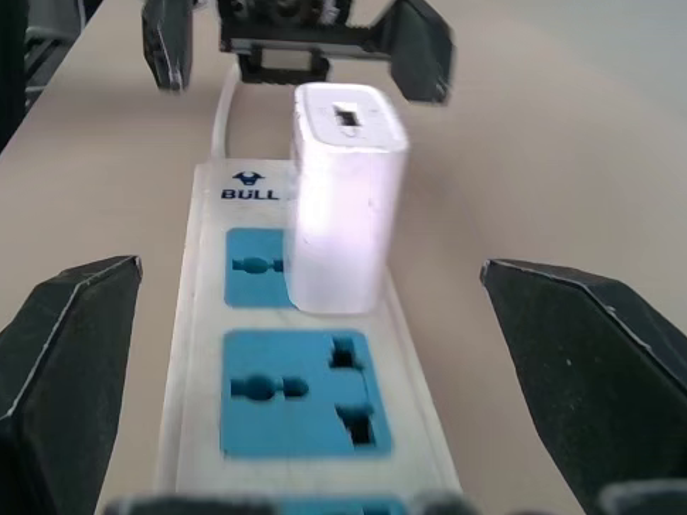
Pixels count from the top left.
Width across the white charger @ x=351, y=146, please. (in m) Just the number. 0.025
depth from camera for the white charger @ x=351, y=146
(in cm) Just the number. 12.2
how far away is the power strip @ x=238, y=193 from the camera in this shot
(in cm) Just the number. 18.9
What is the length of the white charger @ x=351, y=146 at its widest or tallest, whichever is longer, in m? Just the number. 0.060
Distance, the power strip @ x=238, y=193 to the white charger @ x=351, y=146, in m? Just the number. 0.073
